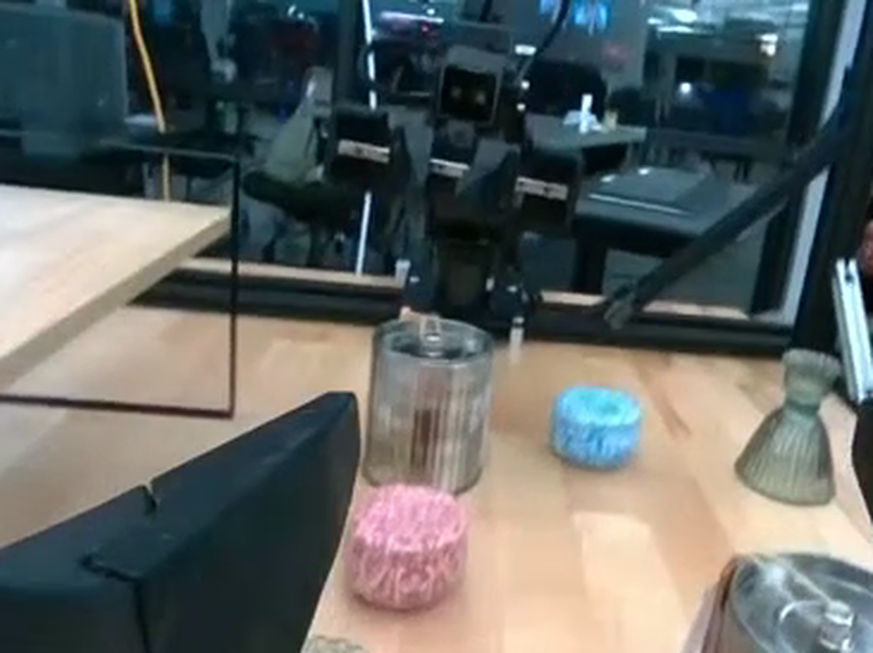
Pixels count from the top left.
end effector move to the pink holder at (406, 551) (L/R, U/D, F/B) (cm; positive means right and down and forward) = (-6.8, +17.6, +19.5)
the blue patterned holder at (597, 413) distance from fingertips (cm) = 42.1
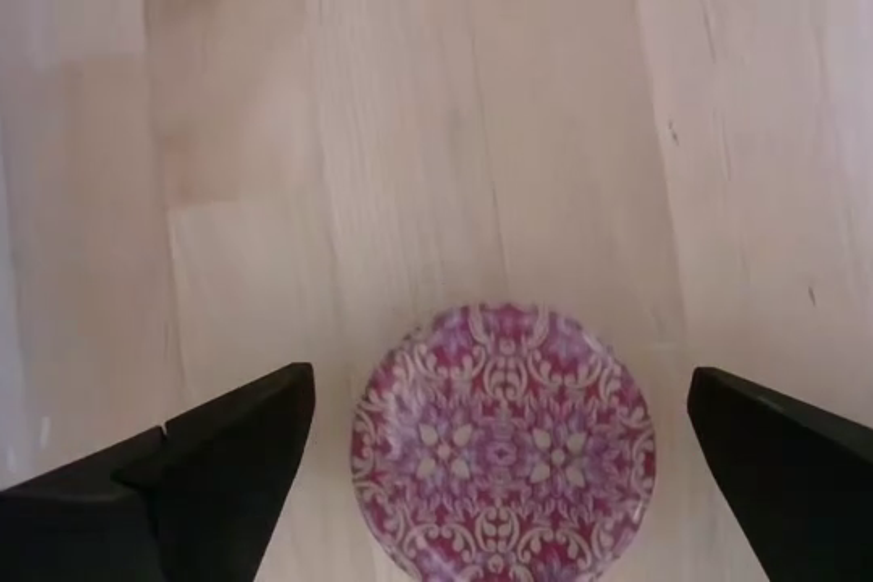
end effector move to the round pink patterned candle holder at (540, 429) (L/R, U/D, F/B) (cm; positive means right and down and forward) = (+0.8, +0.4, -0.9)
